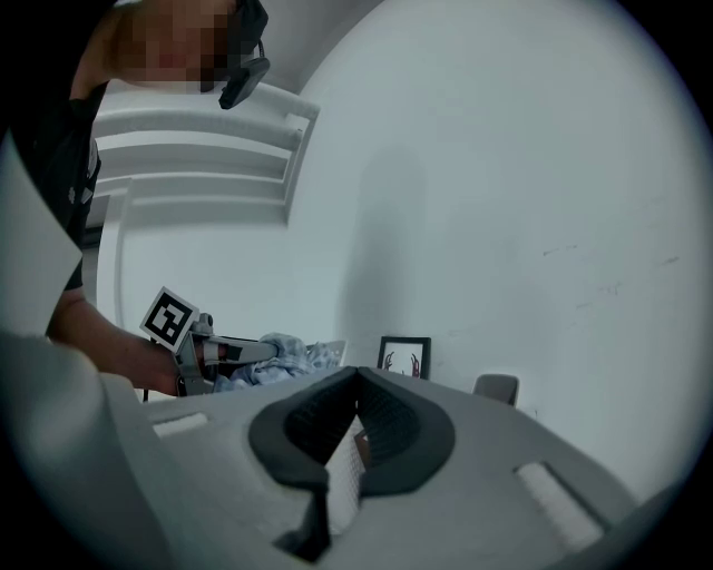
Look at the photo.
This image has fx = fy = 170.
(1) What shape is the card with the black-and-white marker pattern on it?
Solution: The marker card is square.
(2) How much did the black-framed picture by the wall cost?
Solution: The photo doesn't show what the framed picture cost, so I can't tell.
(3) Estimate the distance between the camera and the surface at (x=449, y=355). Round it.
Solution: ~0.36 m
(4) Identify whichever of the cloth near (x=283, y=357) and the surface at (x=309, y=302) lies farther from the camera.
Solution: the surface at (x=309, y=302)
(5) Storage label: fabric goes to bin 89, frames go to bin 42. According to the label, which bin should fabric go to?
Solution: Bin 89
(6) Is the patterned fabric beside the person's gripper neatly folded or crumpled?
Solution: Crumpled
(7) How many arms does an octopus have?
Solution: Eight
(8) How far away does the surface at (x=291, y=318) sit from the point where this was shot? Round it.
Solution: ~0.92 m
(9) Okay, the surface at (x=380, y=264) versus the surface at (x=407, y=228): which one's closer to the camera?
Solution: the surface at (x=407, y=228)
